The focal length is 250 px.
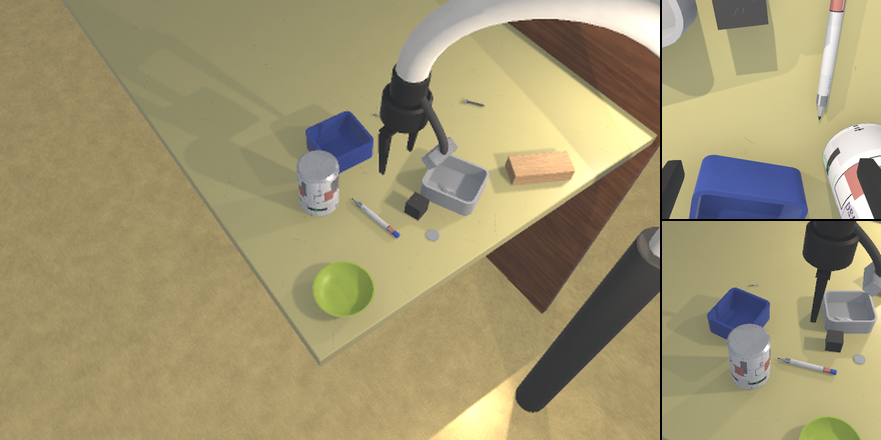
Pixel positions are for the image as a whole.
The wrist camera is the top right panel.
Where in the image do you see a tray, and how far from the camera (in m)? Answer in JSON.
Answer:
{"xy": [747, 187], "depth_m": 0.225}

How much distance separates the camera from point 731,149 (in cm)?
24.6

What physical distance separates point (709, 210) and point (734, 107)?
14.2 centimetres

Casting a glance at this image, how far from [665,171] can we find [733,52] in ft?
0.411

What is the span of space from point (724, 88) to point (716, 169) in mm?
78

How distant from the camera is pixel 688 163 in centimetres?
25.4

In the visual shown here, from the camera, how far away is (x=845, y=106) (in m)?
0.226

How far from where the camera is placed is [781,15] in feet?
0.598

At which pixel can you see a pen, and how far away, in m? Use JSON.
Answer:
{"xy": [829, 53], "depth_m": 0.189}

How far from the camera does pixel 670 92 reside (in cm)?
21.1

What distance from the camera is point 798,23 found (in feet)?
0.610

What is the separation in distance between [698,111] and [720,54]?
0.186 feet

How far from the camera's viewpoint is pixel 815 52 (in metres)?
0.198

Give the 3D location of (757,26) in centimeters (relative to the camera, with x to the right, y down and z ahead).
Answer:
(-1.1, -6.2, 18.6)

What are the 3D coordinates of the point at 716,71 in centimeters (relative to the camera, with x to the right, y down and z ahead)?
(-4.4, -3.1, 20.3)

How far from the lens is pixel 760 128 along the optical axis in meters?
0.235
